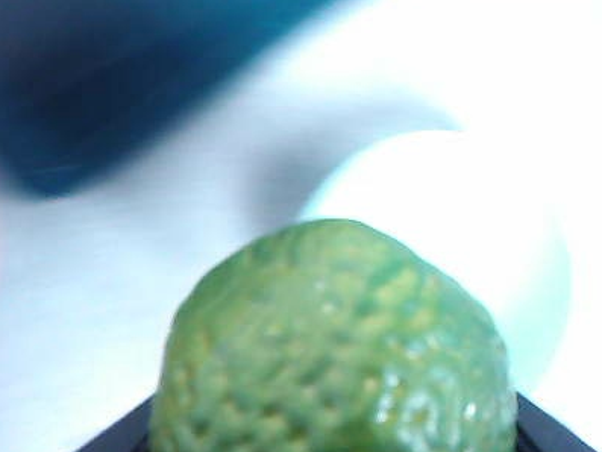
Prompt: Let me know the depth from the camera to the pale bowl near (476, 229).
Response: around 0.323m

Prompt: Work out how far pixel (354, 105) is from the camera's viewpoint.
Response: around 0.315m

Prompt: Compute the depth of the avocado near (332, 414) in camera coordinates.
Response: around 0.074m

